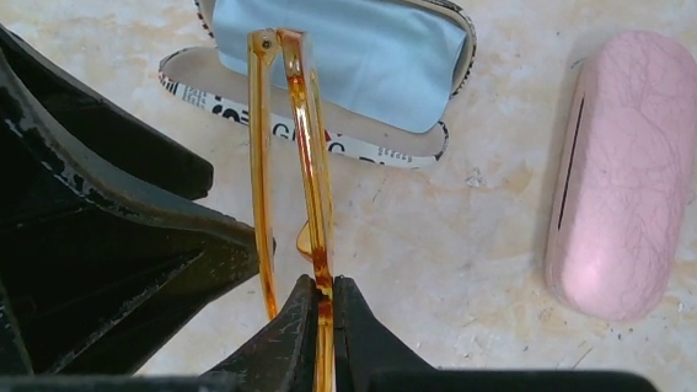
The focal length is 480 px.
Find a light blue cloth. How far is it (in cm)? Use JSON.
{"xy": [386, 55], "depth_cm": 26.9}
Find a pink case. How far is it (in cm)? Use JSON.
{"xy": [627, 166], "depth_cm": 24.5}
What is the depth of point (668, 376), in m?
0.271
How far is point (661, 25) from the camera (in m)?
0.291
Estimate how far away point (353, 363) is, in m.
0.082
